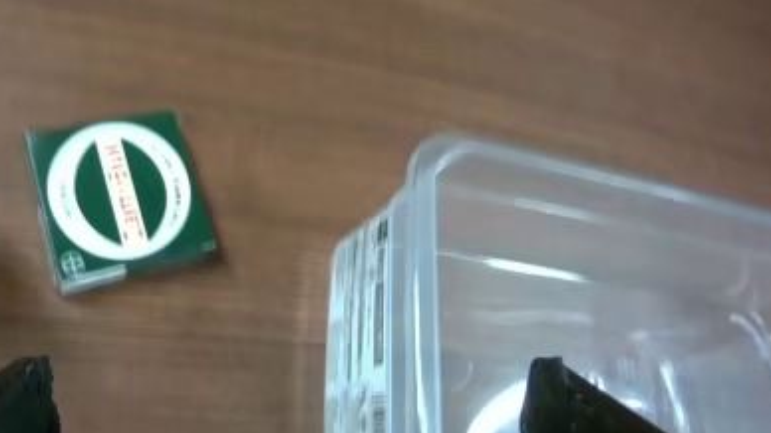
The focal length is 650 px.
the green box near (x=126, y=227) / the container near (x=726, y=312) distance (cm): 36
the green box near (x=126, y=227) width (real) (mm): 62
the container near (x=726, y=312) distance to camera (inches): 15
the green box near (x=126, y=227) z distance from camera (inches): 10
